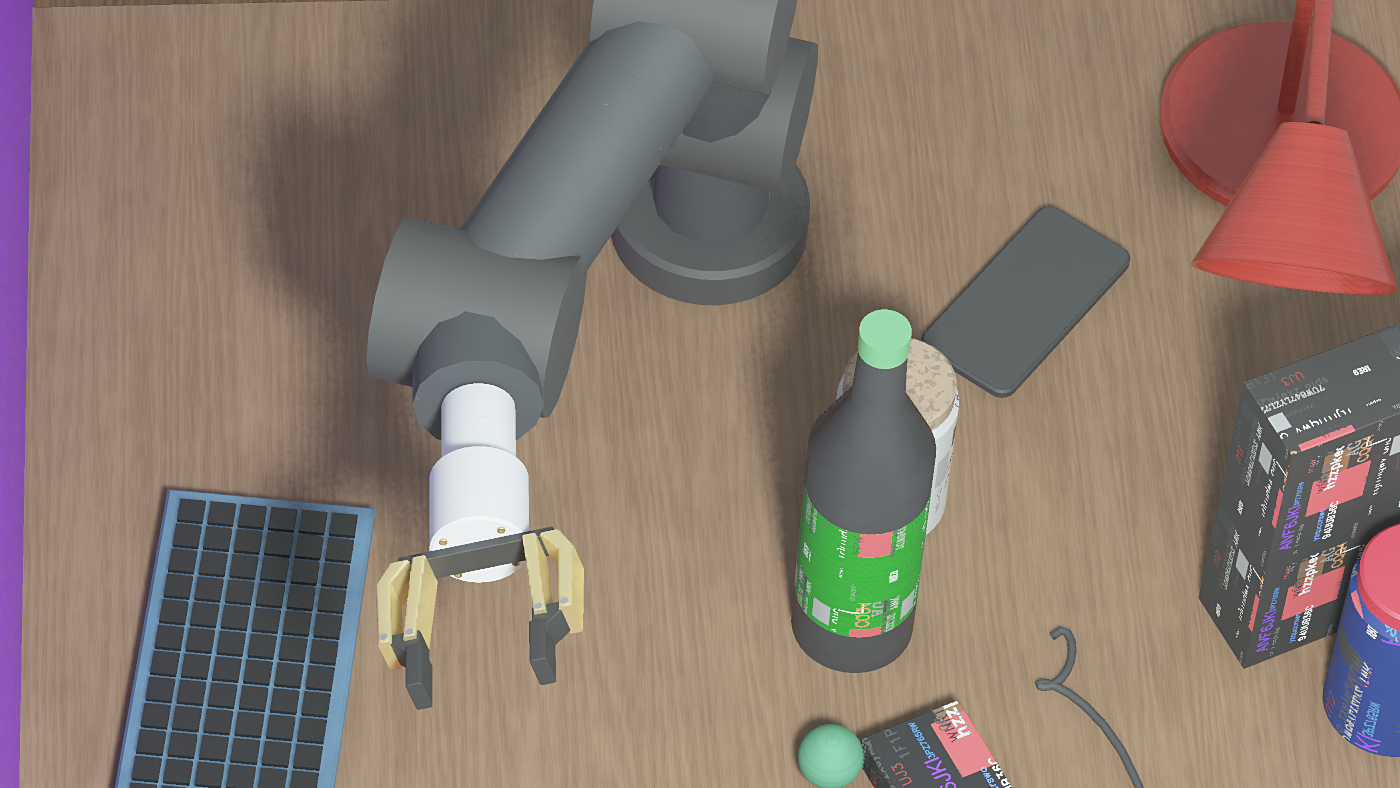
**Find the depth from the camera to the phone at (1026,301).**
3.40 m.

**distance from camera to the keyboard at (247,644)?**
3.22 m.

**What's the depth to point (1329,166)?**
3.10 m.

